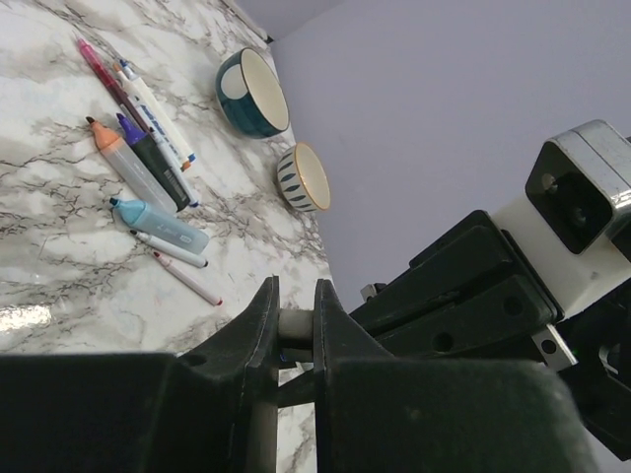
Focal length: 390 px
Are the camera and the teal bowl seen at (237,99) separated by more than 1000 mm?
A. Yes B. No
B

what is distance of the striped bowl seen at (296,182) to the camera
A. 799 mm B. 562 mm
B

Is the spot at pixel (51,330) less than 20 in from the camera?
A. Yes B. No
A

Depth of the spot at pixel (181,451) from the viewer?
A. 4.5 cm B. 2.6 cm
A

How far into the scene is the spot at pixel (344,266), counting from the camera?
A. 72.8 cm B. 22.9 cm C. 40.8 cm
A

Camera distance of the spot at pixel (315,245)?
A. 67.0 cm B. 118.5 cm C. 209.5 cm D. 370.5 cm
A

